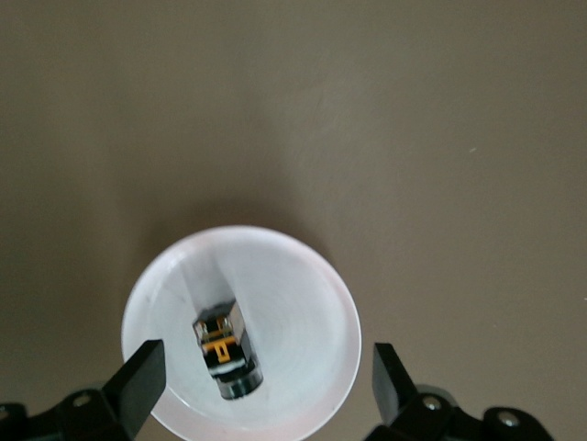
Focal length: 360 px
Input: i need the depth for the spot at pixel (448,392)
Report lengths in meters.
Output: 0.299
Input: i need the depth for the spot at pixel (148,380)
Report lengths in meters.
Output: 0.132
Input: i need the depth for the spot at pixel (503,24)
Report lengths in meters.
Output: 0.265
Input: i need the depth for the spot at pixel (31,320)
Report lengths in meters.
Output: 0.287
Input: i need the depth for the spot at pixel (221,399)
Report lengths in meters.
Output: 0.291
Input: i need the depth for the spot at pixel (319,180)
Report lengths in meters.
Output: 0.277
